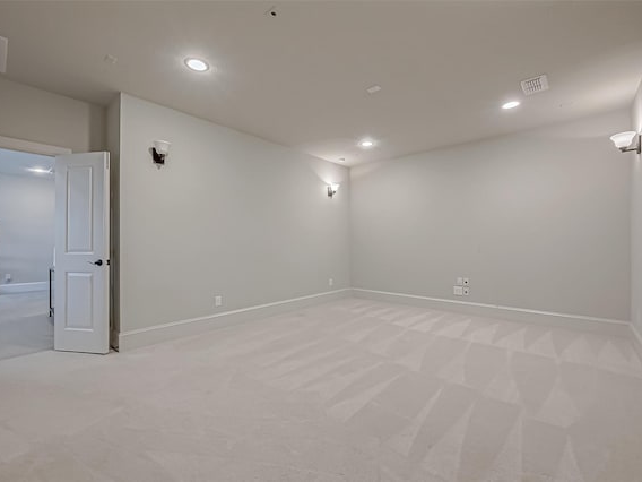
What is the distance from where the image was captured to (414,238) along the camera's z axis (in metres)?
5.49

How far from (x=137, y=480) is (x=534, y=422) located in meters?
2.33

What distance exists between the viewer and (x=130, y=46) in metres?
2.49

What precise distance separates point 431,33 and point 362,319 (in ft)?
11.7

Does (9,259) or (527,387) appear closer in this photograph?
(527,387)

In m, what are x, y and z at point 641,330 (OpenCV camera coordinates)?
(3.29, 0.92, 3.08)

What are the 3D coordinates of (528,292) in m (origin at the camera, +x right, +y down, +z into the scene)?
(2.99, 0.74, 4.31)

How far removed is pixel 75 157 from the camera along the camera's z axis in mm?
3285

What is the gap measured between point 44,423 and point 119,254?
1746mm

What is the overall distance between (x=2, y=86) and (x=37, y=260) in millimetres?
6433

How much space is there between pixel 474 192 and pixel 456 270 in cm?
131

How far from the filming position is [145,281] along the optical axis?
3.42 metres

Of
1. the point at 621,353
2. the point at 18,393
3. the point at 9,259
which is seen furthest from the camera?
the point at 9,259

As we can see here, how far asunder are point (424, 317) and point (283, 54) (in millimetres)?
3964

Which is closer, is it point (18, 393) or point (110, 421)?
point (110, 421)

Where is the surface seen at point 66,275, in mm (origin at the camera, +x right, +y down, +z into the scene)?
(-2855, 386, 3283)

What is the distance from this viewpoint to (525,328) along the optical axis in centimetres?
401

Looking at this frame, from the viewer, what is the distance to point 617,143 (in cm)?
323

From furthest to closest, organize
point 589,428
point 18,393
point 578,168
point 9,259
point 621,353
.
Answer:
1. point 9,259
2. point 578,168
3. point 621,353
4. point 18,393
5. point 589,428

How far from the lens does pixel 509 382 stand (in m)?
2.48

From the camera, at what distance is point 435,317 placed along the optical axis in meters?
4.62

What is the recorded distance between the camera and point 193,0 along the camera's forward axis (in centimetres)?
200

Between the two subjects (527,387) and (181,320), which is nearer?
(527,387)
